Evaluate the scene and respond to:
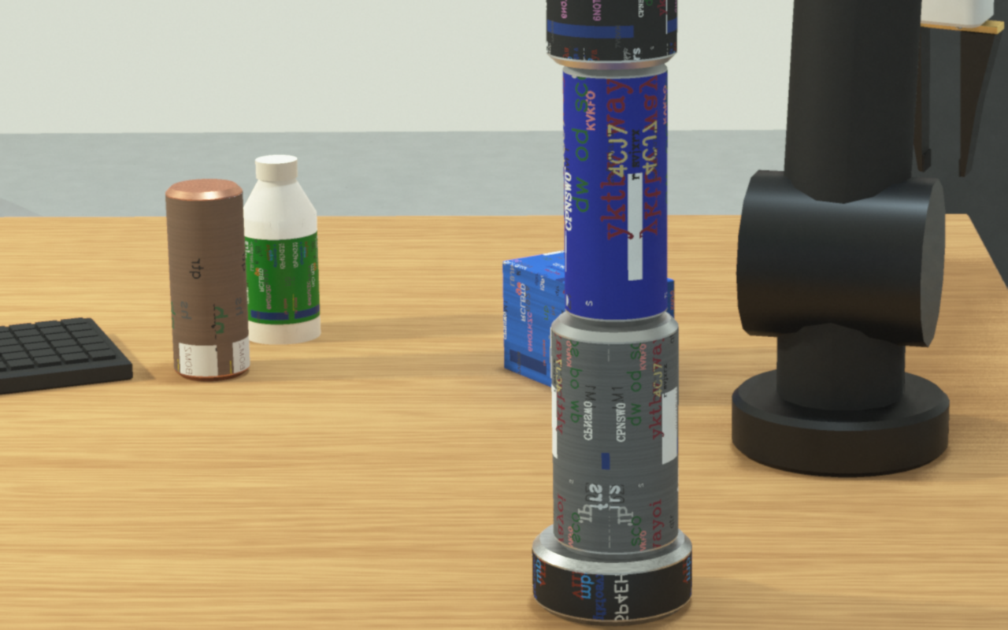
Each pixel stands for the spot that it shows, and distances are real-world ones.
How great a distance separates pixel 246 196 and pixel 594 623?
14.732 feet

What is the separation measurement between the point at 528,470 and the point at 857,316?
22.3cm

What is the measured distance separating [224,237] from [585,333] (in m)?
0.514

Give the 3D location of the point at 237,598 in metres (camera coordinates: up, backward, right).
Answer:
(-0.153, -1.398, -0.144)

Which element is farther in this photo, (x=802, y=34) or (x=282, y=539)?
(x=802, y=34)

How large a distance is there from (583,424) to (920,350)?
58.1cm

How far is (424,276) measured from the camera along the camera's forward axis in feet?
6.828

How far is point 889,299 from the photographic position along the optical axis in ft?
5.104

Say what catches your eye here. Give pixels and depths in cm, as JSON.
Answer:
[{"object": "can", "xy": [615, 437], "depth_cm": 132.6}]

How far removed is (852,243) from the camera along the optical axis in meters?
1.556

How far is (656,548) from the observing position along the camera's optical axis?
134.9 centimetres

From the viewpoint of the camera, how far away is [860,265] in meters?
1.555

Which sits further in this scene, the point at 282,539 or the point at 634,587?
the point at 282,539

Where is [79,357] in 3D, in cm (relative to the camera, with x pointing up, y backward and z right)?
(-2.9, -180.3, -29.5)

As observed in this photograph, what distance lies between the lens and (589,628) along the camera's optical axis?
135.0 cm

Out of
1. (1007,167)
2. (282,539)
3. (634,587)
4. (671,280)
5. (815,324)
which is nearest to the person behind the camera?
(634,587)

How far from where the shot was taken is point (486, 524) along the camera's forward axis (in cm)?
150.8

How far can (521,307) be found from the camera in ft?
5.865
